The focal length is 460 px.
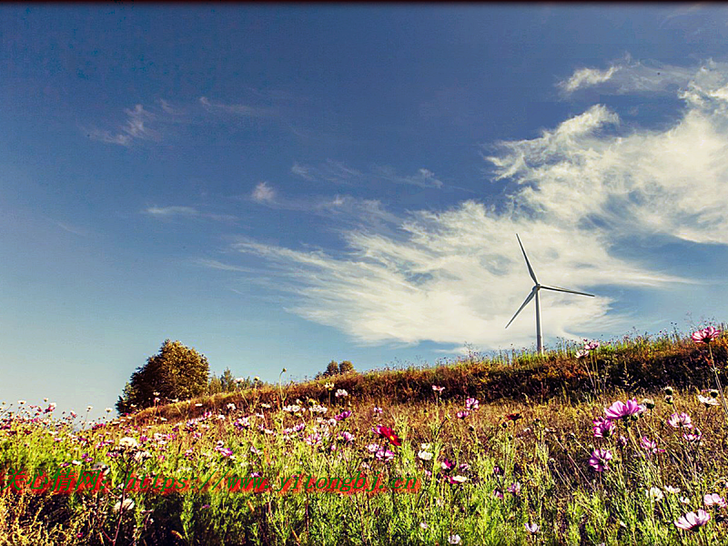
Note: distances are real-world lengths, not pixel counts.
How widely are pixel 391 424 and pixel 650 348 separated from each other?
786 centimetres

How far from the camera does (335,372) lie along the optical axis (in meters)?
13.1

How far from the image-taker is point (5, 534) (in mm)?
3343

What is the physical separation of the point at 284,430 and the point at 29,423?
386 centimetres

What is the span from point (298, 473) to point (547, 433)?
10.9 ft

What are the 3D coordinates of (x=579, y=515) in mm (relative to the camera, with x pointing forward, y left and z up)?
(2919, -1365, -1536)

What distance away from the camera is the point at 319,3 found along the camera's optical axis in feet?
14.1

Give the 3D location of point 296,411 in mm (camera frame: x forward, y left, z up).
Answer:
(3851, 563, -1155)

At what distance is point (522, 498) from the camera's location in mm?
3432

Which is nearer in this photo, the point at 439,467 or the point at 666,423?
the point at 439,467

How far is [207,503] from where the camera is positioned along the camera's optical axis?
10.9 ft

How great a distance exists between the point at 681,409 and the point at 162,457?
6.00 metres

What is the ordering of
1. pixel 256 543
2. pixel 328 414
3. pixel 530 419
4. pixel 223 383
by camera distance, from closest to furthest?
pixel 256 543 < pixel 530 419 < pixel 328 414 < pixel 223 383

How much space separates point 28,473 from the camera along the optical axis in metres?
4.39

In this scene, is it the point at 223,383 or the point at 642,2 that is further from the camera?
the point at 223,383

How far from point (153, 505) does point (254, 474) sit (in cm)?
78

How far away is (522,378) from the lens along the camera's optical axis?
1063cm

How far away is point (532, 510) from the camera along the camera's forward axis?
342 centimetres

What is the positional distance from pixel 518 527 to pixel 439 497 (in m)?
0.52

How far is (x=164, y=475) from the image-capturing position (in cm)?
383

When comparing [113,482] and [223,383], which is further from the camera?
[223,383]

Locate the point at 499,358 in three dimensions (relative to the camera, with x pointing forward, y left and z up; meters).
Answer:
(12.27, -3.60, -2.29)

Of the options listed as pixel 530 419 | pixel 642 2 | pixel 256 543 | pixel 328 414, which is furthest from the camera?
pixel 328 414
